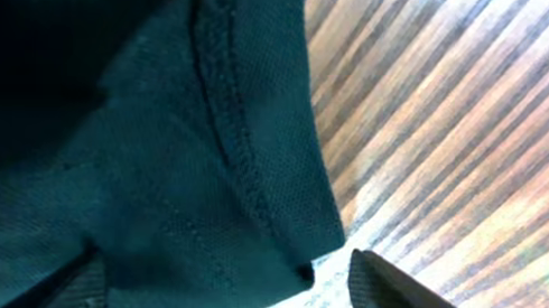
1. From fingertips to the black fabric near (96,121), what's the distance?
Roughly 5.0 cm.
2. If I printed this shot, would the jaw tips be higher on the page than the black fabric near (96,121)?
No.
